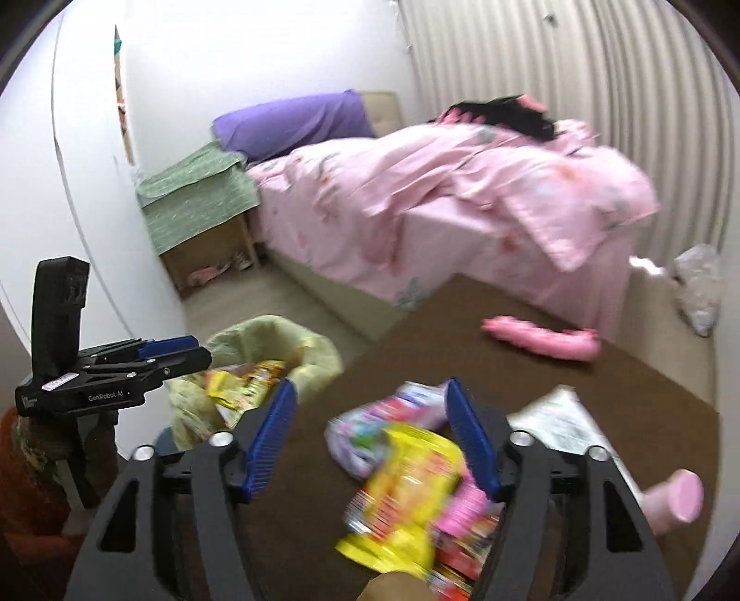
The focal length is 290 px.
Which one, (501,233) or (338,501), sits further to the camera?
(501,233)

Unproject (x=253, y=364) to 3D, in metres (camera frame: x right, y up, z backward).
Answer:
(-0.185, -0.085, -0.423)

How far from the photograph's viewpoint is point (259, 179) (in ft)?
4.467

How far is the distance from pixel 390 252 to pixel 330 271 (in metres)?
0.413

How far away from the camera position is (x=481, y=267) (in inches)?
18.41

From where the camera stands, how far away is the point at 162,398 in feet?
1.933

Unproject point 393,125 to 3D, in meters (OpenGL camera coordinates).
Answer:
(0.205, 1.597, -2.086)

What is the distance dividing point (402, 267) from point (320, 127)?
5.493ft

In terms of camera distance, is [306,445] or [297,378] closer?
[306,445]

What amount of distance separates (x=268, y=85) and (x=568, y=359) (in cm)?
230.6

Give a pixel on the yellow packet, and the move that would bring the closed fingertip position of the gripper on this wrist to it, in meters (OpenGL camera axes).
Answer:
(407, 486), offset (0.028, -0.100, -0.063)

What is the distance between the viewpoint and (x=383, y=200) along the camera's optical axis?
56.9 cm

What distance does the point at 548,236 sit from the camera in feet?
1.012

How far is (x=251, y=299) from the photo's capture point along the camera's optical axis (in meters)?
1.479

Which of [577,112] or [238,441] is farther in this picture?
[577,112]

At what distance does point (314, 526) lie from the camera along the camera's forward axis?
180 millimetres

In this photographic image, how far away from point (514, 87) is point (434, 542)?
2.492 m

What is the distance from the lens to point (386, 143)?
22.99 inches
